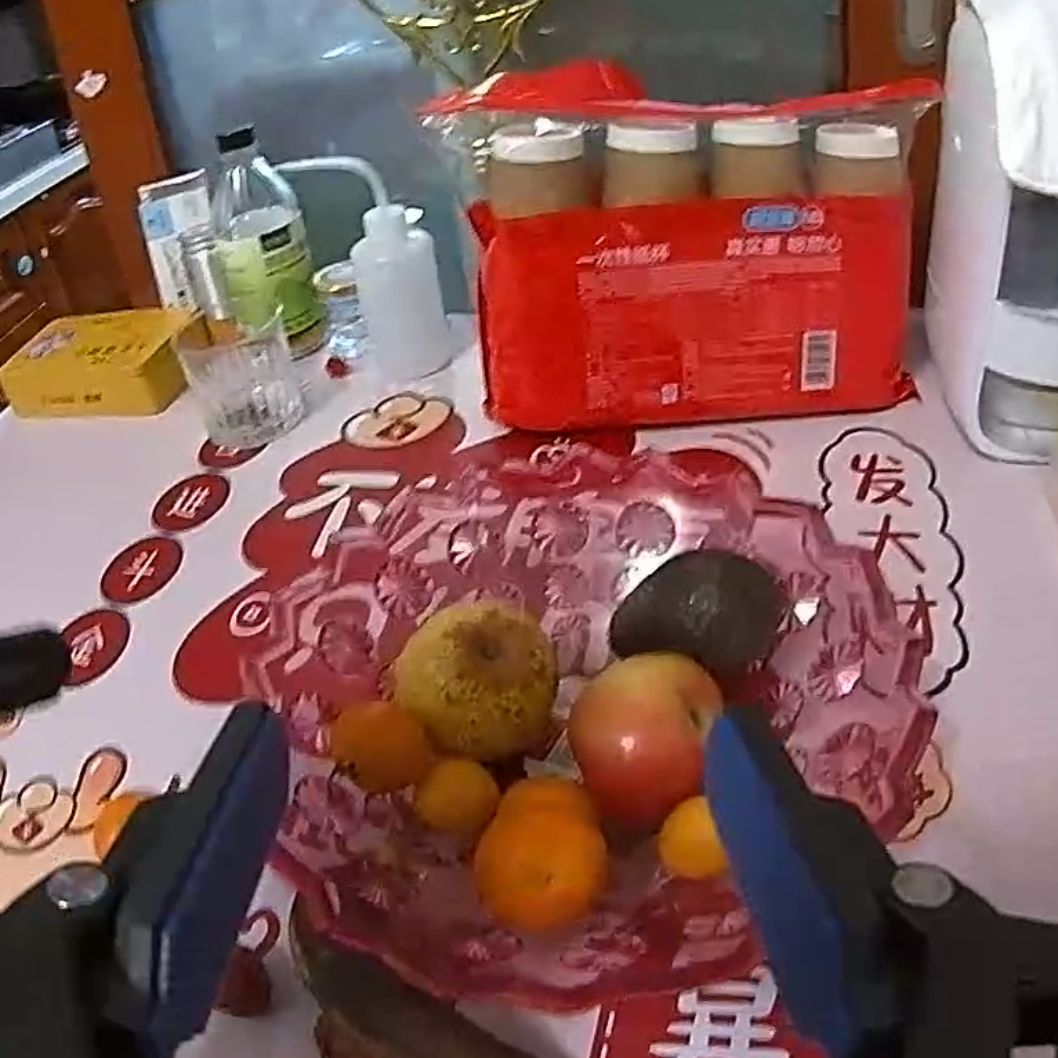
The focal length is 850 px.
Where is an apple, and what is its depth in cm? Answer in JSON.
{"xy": [642, 714], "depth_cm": 30.3}
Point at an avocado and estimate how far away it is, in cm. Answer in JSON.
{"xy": [718, 608], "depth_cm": 33.7}
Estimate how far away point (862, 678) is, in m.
0.314
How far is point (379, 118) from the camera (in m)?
0.660
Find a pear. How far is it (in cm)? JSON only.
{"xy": [474, 677], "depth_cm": 32.6}
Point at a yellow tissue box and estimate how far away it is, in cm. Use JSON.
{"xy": [105, 365], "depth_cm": 63.4}
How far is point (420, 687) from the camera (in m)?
0.329
